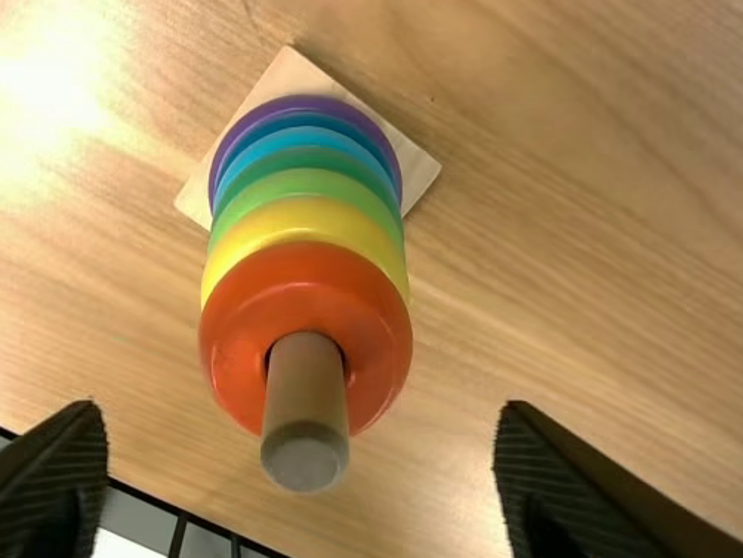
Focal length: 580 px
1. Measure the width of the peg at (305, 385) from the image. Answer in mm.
14 millimeters
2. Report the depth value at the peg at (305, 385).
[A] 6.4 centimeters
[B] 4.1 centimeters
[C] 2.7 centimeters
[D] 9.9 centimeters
D
